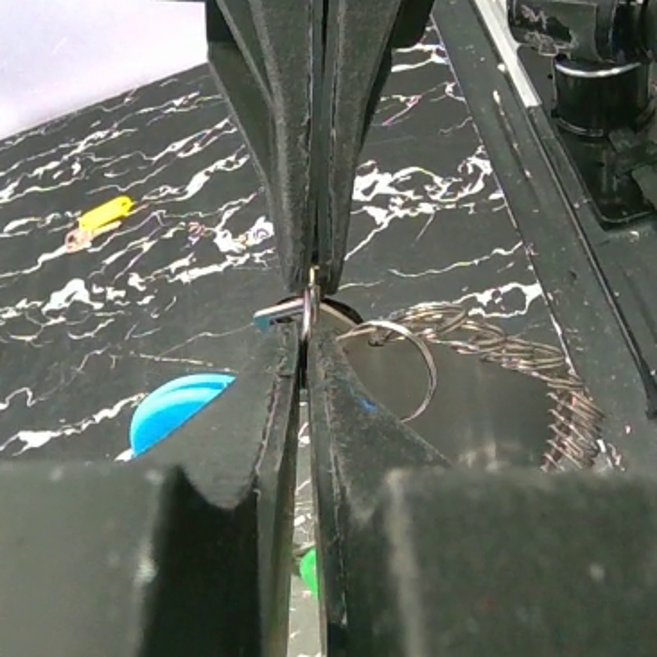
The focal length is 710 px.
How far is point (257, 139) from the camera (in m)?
0.18
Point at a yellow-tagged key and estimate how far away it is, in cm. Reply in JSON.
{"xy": [115, 209], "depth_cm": 61.9}
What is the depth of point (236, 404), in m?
0.10
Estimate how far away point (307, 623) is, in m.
0.36
